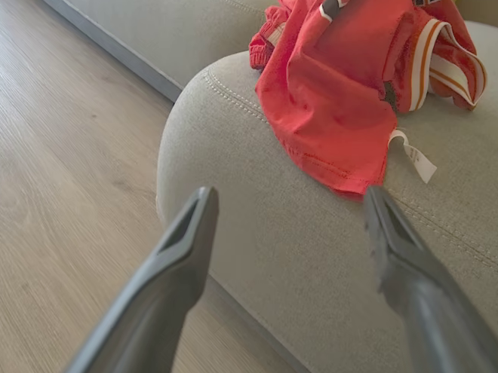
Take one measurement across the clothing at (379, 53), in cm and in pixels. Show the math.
Real size ≈ 22.5 cm
Edges: (271, 127), (453, 3)
Size in the image = √((453 − 271)² + (127 − 3)²) = 220 px
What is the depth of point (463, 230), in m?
0.30
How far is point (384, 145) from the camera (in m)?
0.33
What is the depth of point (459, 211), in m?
0.31
